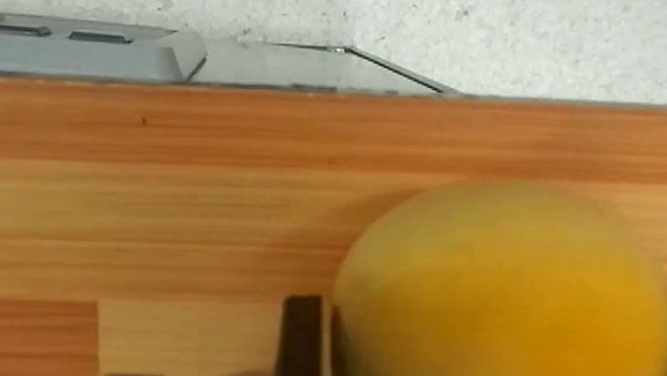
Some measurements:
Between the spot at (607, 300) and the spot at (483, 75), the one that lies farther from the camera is the spot at (483, 75).
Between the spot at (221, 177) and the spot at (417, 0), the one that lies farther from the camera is the spot at (417, 0).
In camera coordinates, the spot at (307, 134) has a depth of 180 mm.
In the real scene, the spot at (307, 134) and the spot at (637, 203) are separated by 76 mm, point to point.
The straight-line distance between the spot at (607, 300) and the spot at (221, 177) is 82 mm.
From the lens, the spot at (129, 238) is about 181 mm away.
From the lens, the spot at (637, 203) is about 189 mm away.
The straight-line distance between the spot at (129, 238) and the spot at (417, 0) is 617 mm.
